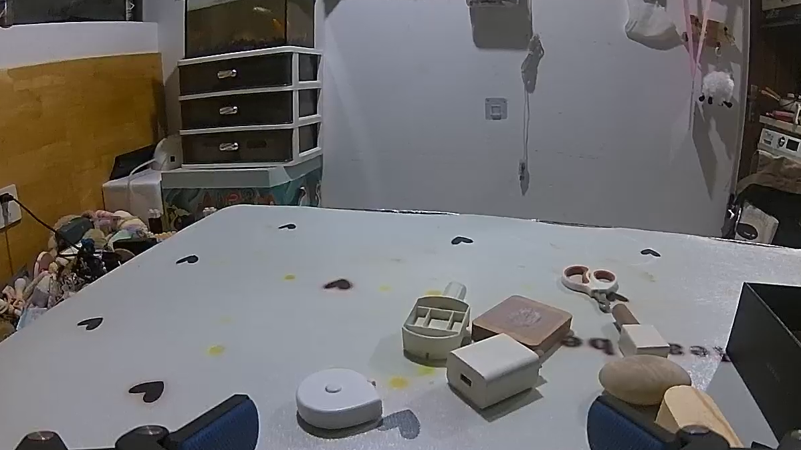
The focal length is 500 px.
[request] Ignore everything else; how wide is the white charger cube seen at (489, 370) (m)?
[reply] 0.064
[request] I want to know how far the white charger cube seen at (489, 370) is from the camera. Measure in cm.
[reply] 33.0
